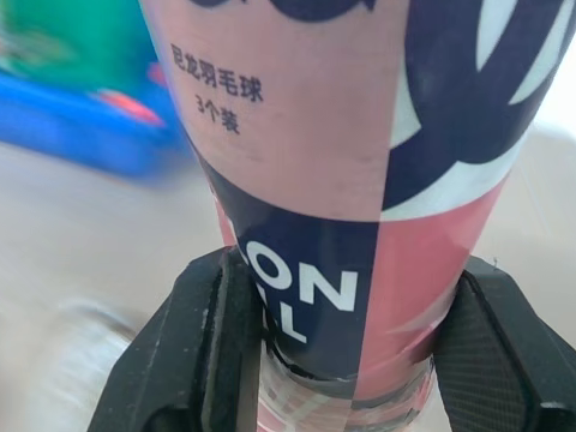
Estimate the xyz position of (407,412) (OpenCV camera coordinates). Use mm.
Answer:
(23, 38, 92)

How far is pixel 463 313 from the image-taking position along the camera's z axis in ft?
0.240

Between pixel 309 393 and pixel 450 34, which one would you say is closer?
pixel 450 34

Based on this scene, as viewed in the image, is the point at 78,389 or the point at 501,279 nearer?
the point at 501,279

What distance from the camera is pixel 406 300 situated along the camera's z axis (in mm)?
63

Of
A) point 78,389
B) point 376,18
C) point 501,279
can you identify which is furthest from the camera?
point 78,389

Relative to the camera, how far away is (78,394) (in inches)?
7.86

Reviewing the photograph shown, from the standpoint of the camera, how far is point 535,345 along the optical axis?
0.062 metres

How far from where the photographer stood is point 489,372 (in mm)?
65

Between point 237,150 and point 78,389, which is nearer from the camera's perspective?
point 237,150

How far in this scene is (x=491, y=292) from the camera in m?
0.070

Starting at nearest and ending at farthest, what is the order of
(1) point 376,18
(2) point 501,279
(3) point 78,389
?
(1) point 376,18, (2) point 501,279, (3) point 78,389

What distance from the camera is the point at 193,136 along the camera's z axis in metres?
0.060

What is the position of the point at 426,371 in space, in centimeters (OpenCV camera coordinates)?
(2.5, 2.8, 8.5)

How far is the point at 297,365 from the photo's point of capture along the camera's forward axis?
76mm

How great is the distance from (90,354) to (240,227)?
18.3cm

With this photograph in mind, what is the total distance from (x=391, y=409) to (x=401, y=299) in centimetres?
3.5

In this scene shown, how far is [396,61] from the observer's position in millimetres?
44

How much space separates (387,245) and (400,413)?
5.0cm

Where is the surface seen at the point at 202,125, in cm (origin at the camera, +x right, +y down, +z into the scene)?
(-1.0, -1.1, 5.7)

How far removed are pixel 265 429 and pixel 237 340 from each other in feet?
0.141
